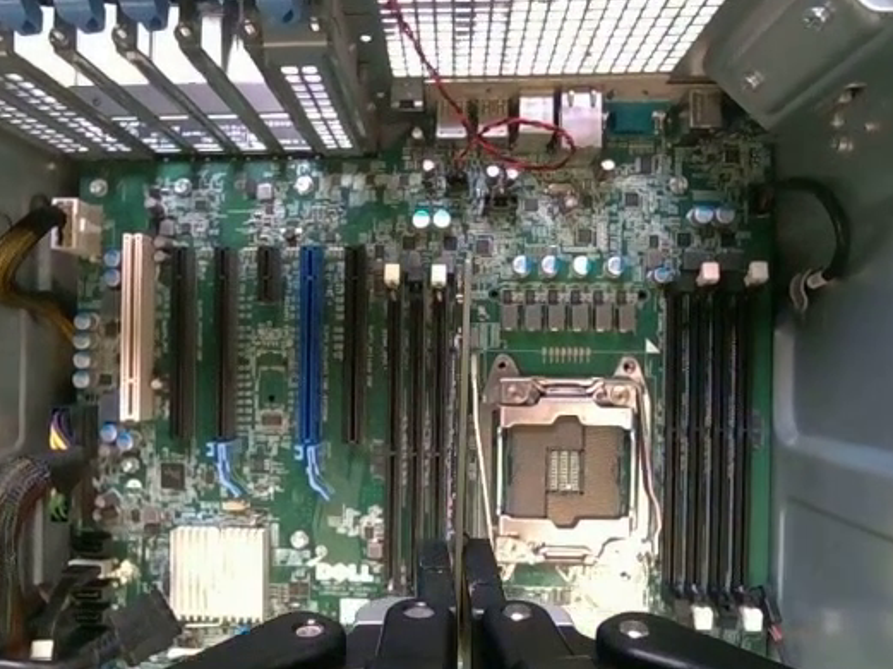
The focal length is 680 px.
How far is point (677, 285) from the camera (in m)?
0.288
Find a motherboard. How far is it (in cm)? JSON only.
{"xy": [263, 464], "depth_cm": 31.5}
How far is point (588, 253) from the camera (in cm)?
30.4
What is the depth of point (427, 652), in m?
0.097
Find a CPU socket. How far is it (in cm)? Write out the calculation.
Position in the image: (566, 464)
Opposite edges: (567, 378), (567, 560)
Span in the image = 560 - 378 = 182 px
Actual span ≈ 8.1 cm
Distance = focal length · actual span / span in the image = 680 · 8.1 / 182 = 30.3 cm
